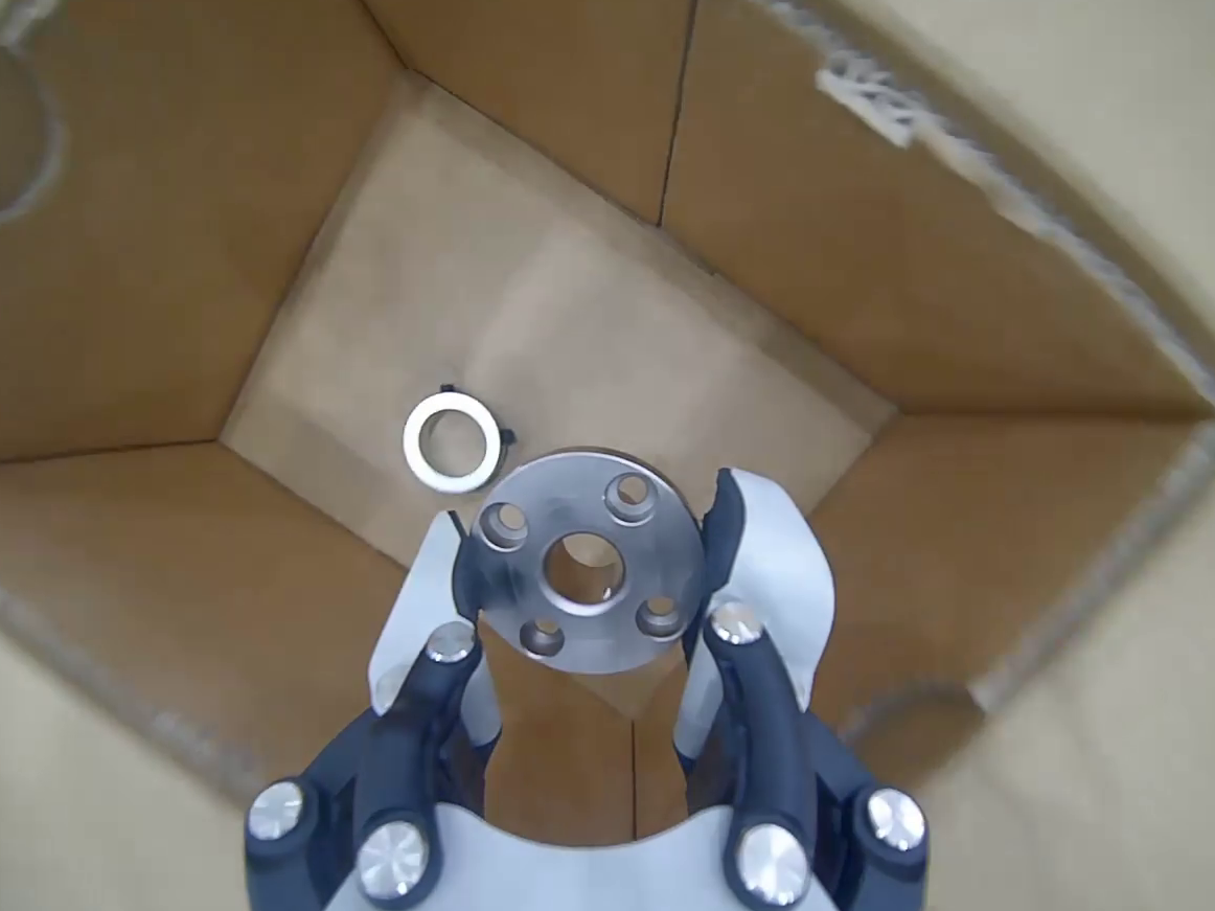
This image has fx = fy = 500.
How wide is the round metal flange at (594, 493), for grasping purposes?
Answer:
Maybe 0.049 m.
